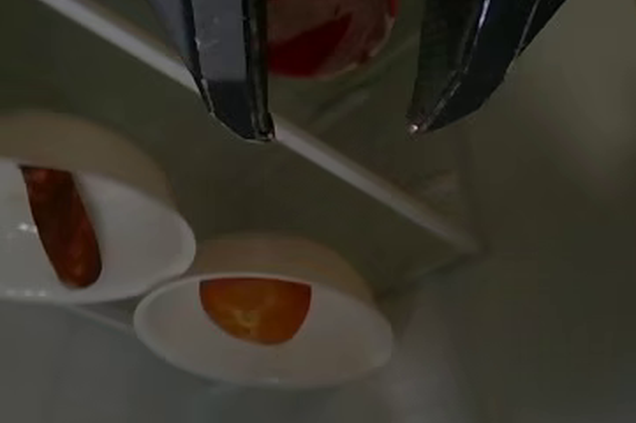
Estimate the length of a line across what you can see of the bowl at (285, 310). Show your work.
Actual size ≈ 15.9 cm
Edge pixels: (136, 310), (377, 310)
Size in the image = 377 - 136 = 241 px
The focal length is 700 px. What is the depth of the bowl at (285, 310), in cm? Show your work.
Distance = focal length · actual size / size in the image = 700 · 15.9 / 241 = 46.2 cm
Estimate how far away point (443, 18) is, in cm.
9.0
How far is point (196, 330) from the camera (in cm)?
48.3
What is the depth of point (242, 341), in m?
0.48
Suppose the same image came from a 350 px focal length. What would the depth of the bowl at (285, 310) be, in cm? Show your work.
Distance = focal length · actual size / size in the image = 350 · 15.9 / 241 = 23.1 cm
